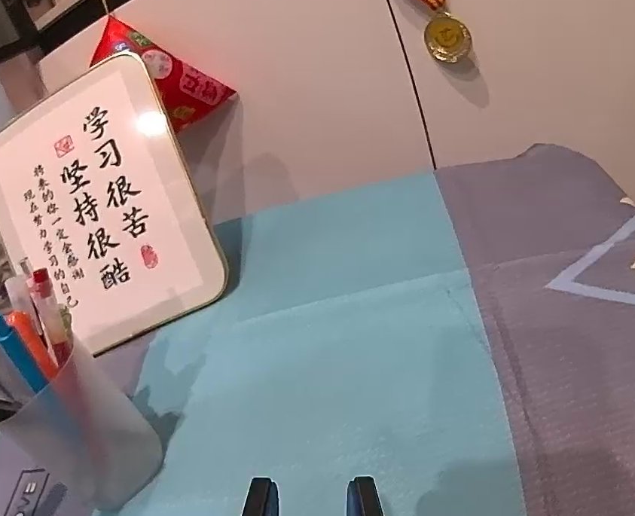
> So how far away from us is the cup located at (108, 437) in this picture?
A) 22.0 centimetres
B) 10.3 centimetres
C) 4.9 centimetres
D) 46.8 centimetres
A) 22.0 centimetres
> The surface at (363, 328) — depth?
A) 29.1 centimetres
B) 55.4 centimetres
A) 29.1 centimetres
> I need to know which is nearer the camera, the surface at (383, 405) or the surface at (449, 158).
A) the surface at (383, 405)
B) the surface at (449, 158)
A) the surface at (383, 405)
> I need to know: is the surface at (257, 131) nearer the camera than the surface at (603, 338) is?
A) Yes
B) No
B) No
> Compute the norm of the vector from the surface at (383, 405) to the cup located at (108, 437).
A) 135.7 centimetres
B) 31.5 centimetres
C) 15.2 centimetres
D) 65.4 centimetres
C) 15.2 centimetres
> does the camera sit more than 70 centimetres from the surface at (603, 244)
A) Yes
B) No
B) No
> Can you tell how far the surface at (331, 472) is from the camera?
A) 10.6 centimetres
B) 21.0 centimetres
B) 21.0 centimetres
